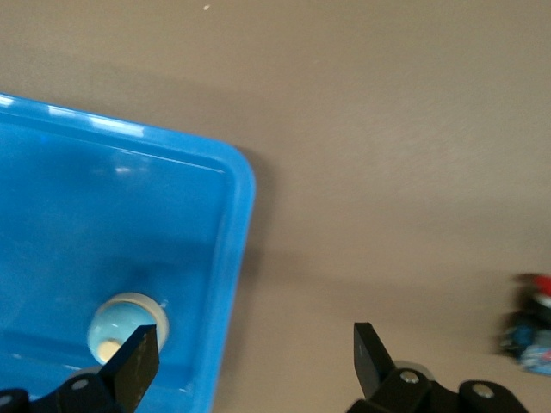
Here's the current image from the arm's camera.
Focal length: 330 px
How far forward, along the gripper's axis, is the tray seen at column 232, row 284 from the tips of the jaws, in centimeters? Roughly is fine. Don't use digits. ten centimetres
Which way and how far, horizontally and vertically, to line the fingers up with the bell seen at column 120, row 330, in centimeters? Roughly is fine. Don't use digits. twelve centimetres to the left / five centimetres down
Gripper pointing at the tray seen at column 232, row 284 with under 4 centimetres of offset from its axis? yes
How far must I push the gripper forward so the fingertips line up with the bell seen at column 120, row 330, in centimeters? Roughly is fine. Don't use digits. ten centimetres
